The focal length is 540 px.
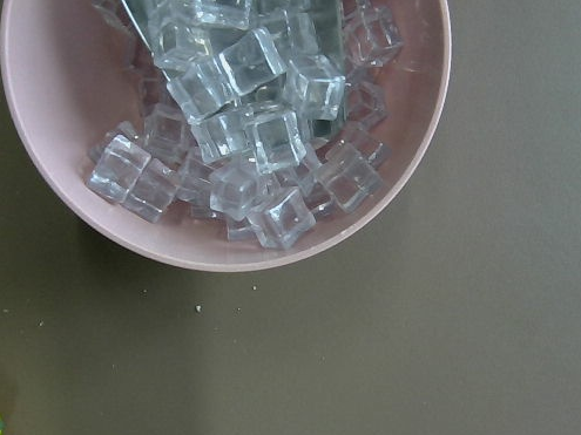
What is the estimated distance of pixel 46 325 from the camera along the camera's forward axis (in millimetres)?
336

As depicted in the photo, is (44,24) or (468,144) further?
(468,144)

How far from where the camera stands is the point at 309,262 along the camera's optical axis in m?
0.342

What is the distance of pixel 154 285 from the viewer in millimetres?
338

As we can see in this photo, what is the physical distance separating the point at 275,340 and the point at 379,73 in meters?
0.172

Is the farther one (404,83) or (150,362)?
(150,362)

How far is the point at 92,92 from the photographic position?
296 millimetres

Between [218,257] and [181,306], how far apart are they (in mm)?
97

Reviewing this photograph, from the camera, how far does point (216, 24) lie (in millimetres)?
252

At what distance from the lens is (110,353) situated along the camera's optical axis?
33.7 cm

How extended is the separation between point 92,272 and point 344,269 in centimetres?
15.9

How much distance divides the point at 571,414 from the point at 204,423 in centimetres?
23.4

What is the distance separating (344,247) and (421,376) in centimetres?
9.6

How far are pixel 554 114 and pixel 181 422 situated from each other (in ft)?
1.001

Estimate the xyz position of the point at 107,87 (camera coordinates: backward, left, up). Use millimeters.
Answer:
(-306, 103, 73)

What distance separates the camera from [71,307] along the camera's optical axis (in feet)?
1.104

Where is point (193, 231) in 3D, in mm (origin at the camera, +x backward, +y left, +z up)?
(-291, 52, -8)

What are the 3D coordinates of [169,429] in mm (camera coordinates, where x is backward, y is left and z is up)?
(-338, 77, -135)

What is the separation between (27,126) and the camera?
244 mm

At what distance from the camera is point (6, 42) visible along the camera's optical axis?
0.790ft
